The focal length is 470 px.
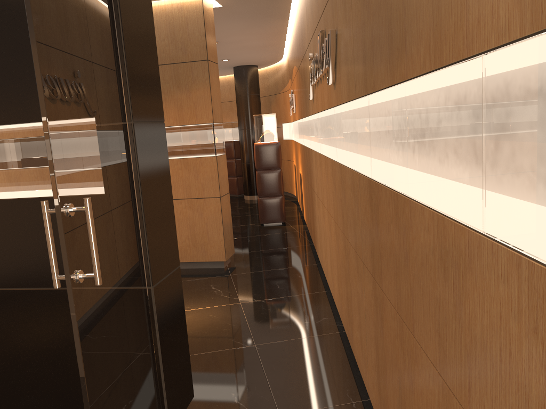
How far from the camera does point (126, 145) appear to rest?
2349 mm

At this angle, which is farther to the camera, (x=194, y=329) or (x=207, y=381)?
(x=194, y=329)

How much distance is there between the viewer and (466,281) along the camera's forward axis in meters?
1.20

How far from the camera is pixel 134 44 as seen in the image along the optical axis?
8.03 feet

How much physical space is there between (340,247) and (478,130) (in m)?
2.61

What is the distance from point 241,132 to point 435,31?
10.7 metres

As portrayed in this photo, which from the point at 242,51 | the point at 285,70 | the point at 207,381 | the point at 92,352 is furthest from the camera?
the point at 285,70

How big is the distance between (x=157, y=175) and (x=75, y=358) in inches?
45.3

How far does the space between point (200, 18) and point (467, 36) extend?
5.02 meters

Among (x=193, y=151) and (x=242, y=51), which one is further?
(x=242, y=51)

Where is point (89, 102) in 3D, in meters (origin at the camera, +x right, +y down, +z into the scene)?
(-0.74, -0.41, 1.92)

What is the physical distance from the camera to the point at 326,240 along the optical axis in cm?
479

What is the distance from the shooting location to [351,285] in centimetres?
322

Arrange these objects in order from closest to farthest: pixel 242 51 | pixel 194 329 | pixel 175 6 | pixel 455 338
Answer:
pixel 455 338, pixel 194 329, pixel 175 6, pixel 242 51

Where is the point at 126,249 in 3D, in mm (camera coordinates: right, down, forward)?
(-694, 213, 2235)

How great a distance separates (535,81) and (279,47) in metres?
8.95

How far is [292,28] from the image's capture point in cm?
789

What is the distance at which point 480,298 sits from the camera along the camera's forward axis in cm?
112

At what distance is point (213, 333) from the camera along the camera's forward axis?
13.6ft

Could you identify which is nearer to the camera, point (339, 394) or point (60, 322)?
point (60, 322)

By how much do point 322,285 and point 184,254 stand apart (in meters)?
1.97

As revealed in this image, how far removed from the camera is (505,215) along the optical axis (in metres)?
0.98

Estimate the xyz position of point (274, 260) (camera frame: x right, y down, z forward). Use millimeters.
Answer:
(25, 744, 6311)
